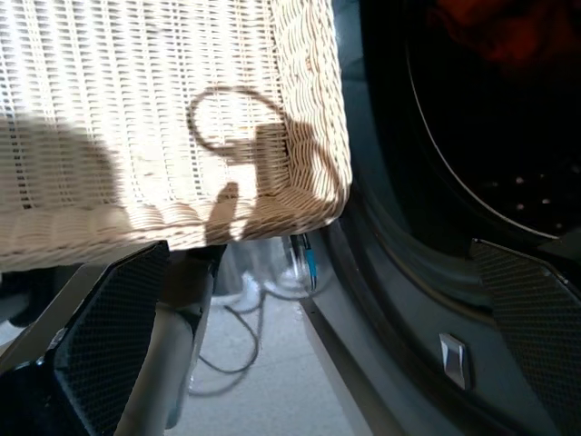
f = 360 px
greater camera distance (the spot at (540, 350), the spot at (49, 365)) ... spot at (540, 350)
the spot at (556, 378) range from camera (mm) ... 75
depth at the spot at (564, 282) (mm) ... 72
